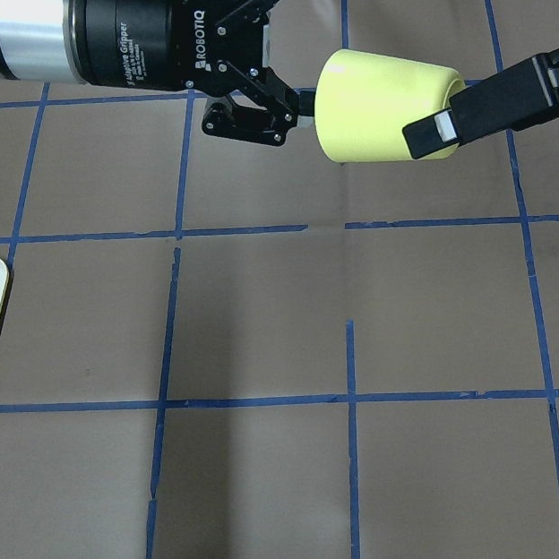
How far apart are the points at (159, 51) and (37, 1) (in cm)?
7.1
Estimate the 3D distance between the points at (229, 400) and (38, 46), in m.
0.537
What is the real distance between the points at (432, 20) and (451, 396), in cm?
61.2
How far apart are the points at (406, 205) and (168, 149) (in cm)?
37.0
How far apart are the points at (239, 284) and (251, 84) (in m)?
0.487
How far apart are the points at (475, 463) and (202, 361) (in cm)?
36.3
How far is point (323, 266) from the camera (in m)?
0.862
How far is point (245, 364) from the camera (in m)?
0.808
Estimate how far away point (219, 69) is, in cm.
39.6
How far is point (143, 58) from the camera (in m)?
0.369
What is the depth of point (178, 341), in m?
0.829
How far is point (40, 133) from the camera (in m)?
0.983
